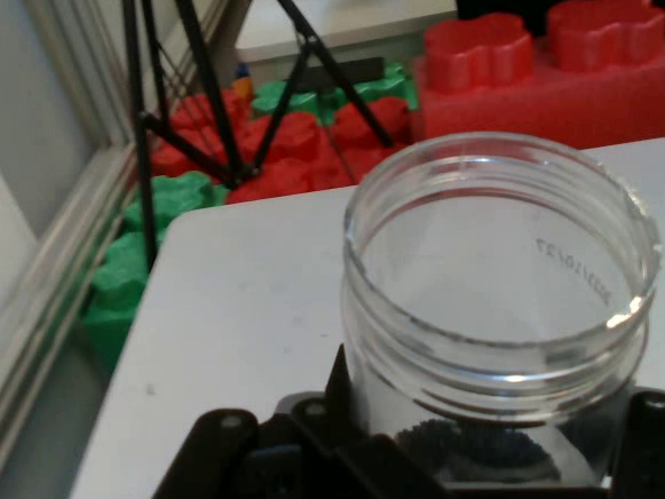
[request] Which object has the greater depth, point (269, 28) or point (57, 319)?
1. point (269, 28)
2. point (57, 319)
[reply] 1.
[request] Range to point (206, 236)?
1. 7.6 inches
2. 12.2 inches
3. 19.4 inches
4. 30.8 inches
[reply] 4.
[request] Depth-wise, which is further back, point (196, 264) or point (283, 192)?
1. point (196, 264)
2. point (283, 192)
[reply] 2.
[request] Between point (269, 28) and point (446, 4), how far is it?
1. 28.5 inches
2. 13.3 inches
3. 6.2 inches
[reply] 2.
